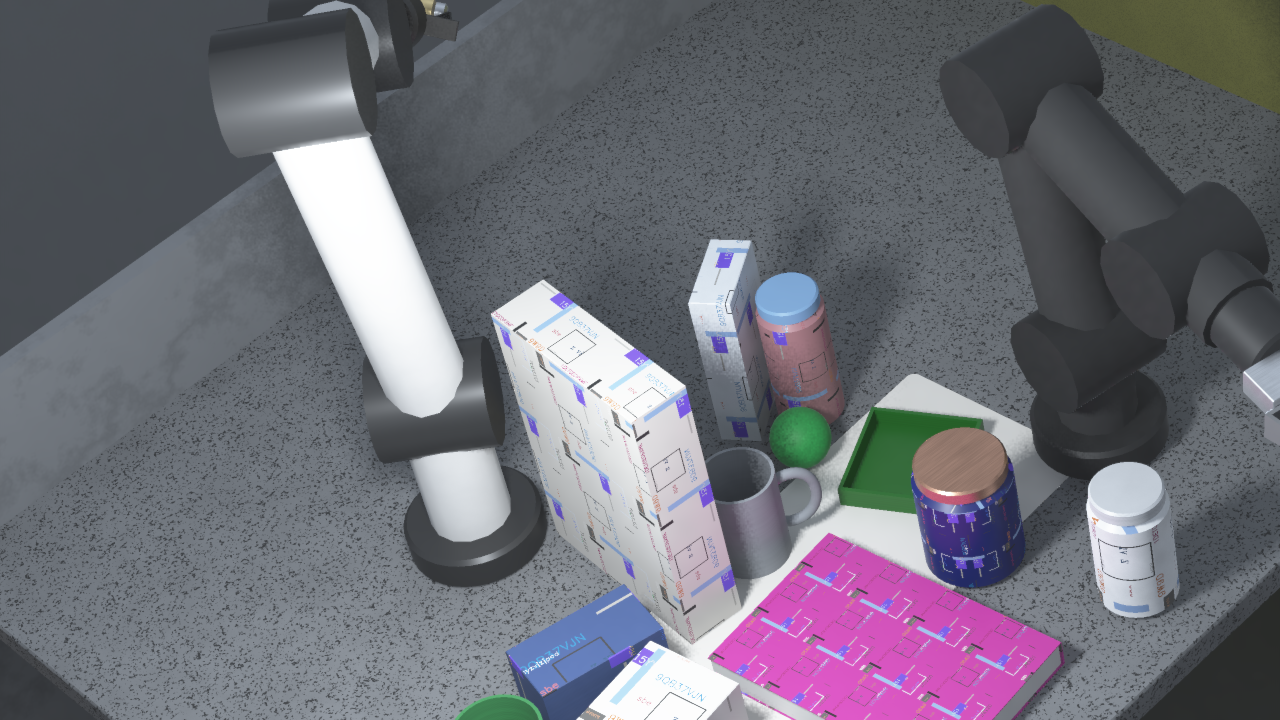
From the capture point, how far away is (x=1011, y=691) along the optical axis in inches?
103.28

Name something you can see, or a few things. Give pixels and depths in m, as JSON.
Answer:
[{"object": "jar", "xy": [967, 507], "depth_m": 2.681}]

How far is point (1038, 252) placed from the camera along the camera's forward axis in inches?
106.08

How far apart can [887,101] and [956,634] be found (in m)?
0.766

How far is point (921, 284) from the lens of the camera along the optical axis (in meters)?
3.049

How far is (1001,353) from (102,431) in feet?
2.870

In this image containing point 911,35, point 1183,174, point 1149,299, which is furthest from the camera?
point 911,35

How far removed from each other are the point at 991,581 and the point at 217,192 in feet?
6.331

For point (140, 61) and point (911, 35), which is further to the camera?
point (140, 61)

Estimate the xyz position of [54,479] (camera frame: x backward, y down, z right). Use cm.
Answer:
(-307.4, 11.6, -56.8)

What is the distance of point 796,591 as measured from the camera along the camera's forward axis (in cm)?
275.1

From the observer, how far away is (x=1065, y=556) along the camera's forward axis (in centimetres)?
275.8

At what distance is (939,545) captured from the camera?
2.722 m

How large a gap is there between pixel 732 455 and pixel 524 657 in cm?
26.8

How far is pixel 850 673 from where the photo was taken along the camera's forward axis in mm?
2671

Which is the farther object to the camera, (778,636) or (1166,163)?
(1166,163)

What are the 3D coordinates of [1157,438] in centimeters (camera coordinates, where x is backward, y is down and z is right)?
(-280.7, 6.9, 45.8)

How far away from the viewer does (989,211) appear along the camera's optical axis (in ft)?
10.195
